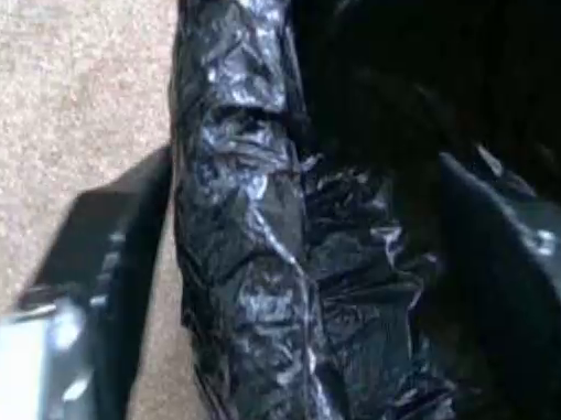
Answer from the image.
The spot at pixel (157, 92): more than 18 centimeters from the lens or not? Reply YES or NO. YES
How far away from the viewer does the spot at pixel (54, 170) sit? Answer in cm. 32.7 centimeters
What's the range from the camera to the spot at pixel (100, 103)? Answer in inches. 13.6 inches
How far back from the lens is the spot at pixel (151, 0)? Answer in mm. 371 millimeters
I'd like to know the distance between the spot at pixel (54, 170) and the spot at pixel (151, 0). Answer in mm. 113 millimeters
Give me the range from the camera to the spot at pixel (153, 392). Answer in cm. 31.1 centimeters
